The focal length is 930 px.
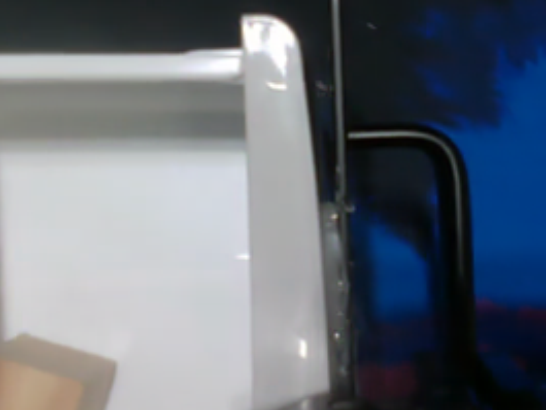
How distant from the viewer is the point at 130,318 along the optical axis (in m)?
0.286

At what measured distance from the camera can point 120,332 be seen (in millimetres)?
286

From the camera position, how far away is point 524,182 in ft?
1.188

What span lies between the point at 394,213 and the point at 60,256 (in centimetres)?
13.9

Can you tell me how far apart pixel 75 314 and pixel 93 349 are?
1.2cm

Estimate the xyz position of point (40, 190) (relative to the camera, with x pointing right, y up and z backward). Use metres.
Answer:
(-0.070, 0.004, -0.283)

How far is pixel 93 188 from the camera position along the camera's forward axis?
0.929ft

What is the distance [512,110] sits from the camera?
361 millimetres

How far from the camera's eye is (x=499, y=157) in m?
0.362

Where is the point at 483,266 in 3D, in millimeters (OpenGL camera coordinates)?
(83, -24, -364)

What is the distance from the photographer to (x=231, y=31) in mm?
369

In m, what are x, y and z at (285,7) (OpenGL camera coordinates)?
(0.005, 0.079, -0.367)

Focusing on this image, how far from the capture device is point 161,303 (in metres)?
0.285

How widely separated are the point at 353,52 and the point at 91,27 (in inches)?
4.14

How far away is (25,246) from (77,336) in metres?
0.031

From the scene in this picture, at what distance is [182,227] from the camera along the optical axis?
28.3 centimetres

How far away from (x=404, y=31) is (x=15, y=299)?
179 mm
